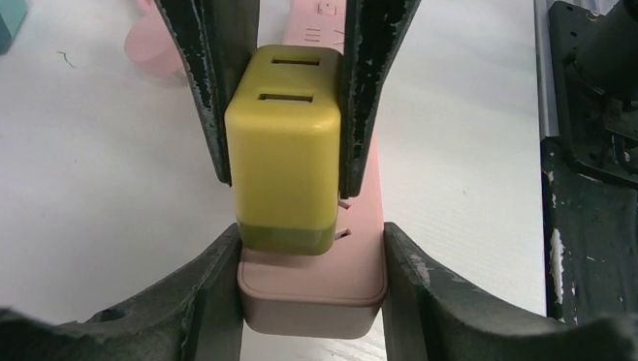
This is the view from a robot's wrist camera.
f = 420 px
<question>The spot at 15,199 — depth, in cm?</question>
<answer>20.1</answer>
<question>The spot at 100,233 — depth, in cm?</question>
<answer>20.0</answer>
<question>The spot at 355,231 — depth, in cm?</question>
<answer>12.8</answer>
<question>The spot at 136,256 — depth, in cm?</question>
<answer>19.8</answer>
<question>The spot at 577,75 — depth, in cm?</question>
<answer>31.2</answer>
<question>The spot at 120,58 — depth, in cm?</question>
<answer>26.0</answer>
